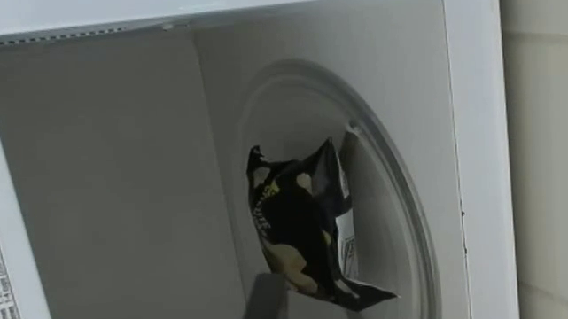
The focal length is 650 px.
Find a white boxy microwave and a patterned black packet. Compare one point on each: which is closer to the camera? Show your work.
White boxy microwave: at (478, 127), depth: about 36.5 cm
Patterned black packet: at (297, 224), depth: about 43.9 cm
Compare the depths: 36.5 < 43.9
Answer: white boxy microwave
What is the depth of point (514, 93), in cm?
38.5
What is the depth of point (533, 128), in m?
0.380
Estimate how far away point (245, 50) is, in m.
0.542
